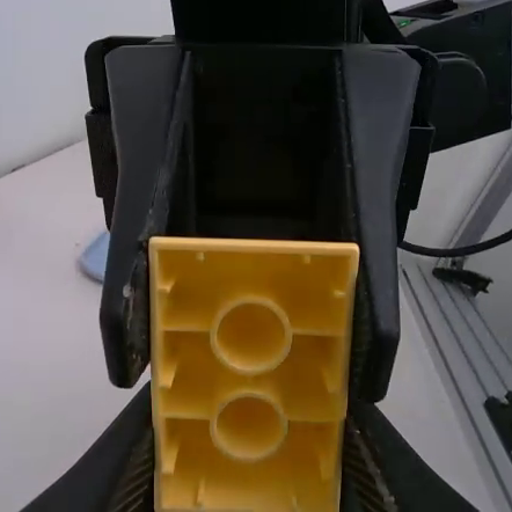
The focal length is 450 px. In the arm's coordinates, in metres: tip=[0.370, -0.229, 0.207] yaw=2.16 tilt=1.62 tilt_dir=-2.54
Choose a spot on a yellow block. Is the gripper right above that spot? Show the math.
Yellow block: pixel (251, 314)
Spot straight below the gripper: (247, 402)
Offset right in the picture ≈ -0.008 m
Offset up in the picture ≈ -0.012 m, after correcting for the viewing angle (in raw pixels, the point is above the landing spot)
Picture right, in the arm's axes = (cos(yaw), sin(yaw)) = (cos(2.16), sin(2.16)) = (-0.556, 0.831)
Picture up, in the arm's axes = (-sin(yaw), cos(yaw)) = (-0.831, -0.556)
Move = offset right × picture right + offset up × picture up = -0.008 × (-0.556, 0.831) + (-0.012) × (-0.831, -0.556) = (0.014, 0.000) m
Target = tip + move = (0.370, -0.229) + (0.014, 0.000) = (0.384, -0.229) m
Length of the move = √(0.014² + 0.000²) = 0.014 m
Lined up (within 0.02 m)? 0.014 < 0.02, so yes
